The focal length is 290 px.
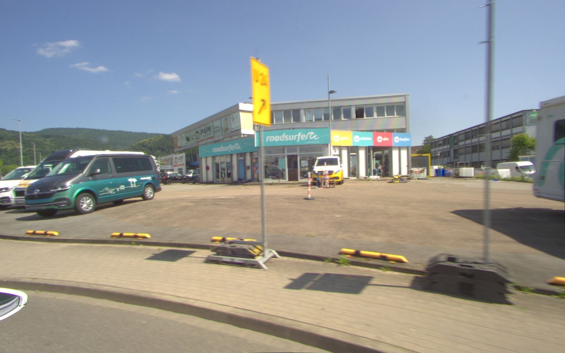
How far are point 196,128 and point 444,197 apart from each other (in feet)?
168

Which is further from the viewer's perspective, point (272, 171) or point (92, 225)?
point (272, 171)

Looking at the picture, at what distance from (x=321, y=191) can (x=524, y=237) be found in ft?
27.6

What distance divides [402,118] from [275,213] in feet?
122

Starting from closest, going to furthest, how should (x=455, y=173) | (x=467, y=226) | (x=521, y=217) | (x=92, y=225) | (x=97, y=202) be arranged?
1. (x=467, y=226)
2. (x=521, y=217)
3. (x=92, y=225)
4. (x=97, y=202)
5. (x=455, y=173)

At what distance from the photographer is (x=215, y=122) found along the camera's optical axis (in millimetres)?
48707

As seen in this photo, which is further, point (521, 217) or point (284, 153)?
point (284, 153)

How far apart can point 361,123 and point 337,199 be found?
33075 mm

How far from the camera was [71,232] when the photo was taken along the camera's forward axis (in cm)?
692

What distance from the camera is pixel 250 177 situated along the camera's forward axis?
28.5 metres

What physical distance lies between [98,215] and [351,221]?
304 inches

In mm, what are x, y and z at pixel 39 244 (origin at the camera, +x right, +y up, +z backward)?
(-5354, -1328, -6356)

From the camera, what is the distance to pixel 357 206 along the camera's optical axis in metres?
8.95

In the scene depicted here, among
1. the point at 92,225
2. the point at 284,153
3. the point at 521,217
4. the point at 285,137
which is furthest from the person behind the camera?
the point at 284,153

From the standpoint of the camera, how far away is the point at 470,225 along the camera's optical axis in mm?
6304

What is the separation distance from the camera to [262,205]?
359 inches

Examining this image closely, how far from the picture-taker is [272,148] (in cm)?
2811

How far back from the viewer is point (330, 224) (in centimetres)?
670

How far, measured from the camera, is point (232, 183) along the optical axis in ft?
93.7

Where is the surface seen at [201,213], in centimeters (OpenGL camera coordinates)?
(-233, -87, -825)

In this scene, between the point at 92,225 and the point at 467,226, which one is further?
the point at 92,225

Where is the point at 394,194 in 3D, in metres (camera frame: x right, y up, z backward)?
(4.57, -0.51, -11.80)

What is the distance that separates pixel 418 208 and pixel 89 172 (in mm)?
10691
